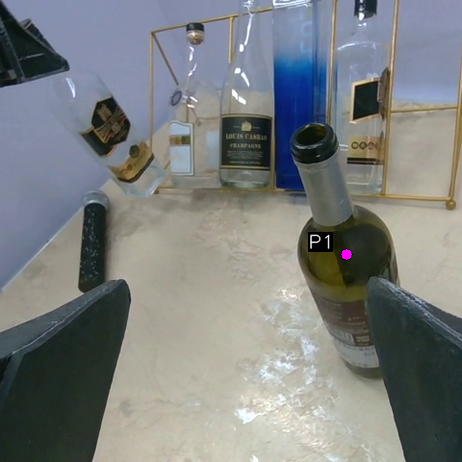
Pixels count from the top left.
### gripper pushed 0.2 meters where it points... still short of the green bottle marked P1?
No

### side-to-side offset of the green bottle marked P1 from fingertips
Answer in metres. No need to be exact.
Right by 0.07 meters

